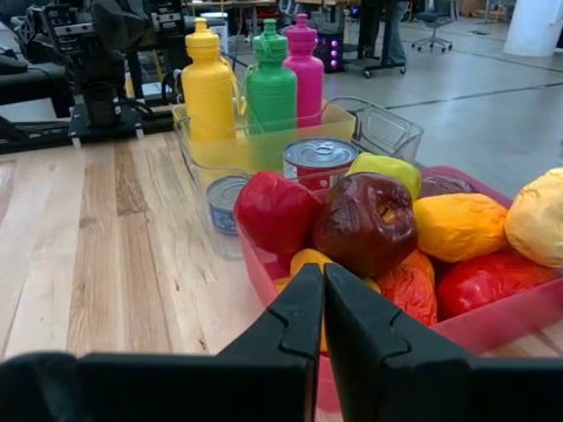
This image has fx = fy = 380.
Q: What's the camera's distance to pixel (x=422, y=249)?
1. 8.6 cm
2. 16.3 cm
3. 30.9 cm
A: 3
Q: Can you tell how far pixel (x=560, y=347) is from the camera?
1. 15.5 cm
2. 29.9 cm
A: 2
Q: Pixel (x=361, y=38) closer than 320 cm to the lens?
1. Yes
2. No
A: 2
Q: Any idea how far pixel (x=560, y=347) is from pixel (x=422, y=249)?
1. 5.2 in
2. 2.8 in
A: 1
